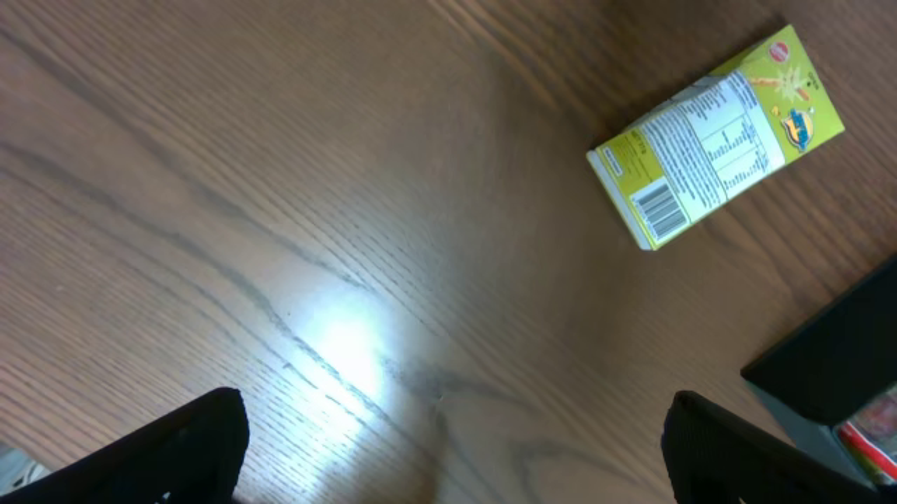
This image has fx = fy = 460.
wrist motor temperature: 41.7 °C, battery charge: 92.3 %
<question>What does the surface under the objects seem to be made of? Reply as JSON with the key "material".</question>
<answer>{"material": "wood"}</answer>
<question>How much should the hand move up or down, in its own frame, to line up with the spot near (718,133)? I need it in centimetres. Format: JSON Use signs: + is up.</question>
<answer>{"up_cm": 1.4}</answer>
<question>Tool tip moves 50 centimeters along its heading. Still short of the spot near (718,133) afterwards? Format: JSON</question>
<answer>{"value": false}</answer>
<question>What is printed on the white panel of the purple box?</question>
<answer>The box is green, with printed text.</answer>
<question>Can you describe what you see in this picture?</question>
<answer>A small green box with a barcode and printed text lies on a brown wood-grain surface, with black gripper fingers at the bottom and a partly visible dark object at the right edge.</answer>
<question>The spot near (718,133), left of the hand or right of it? Format: JSON</question>
<answer>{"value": "right"}</answer>
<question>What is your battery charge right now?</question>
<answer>My battery charge is 92.3 %.</answer>
